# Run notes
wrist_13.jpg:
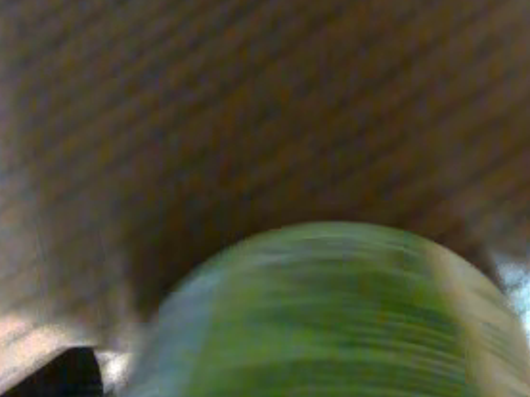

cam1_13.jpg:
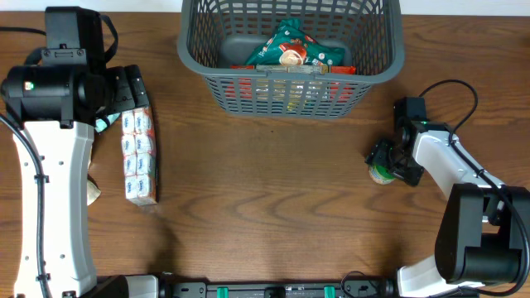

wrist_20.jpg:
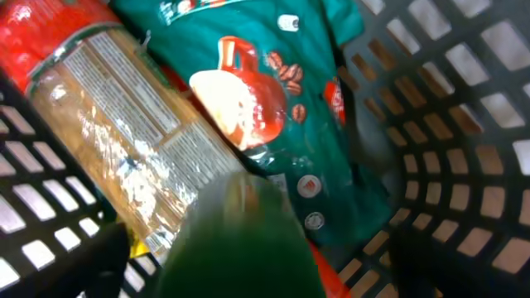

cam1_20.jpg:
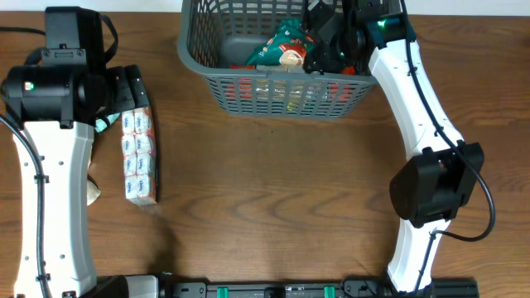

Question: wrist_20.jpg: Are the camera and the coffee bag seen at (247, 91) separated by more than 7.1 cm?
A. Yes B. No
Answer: A

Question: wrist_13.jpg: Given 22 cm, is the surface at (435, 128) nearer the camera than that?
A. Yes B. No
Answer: A

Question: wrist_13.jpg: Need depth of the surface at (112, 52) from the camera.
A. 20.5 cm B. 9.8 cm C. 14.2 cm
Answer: B

